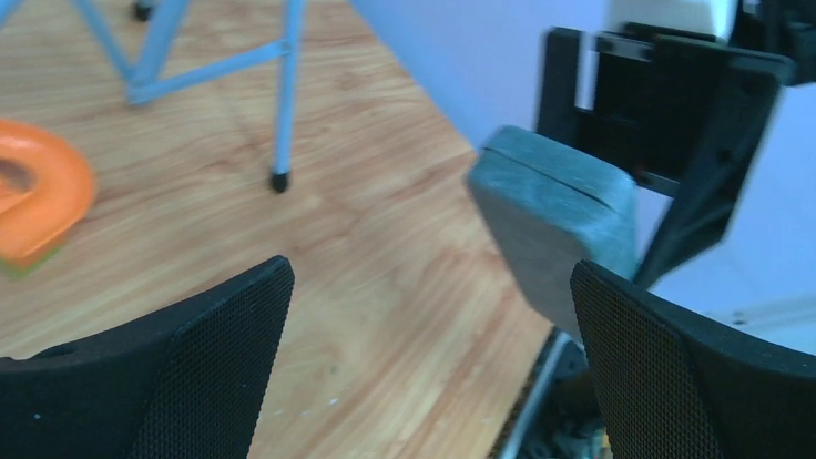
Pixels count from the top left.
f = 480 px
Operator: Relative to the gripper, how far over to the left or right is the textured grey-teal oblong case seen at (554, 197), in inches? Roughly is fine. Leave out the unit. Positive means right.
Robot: 2
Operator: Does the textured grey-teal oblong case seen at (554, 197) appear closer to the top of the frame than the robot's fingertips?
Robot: yes
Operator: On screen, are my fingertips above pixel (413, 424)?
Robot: yes
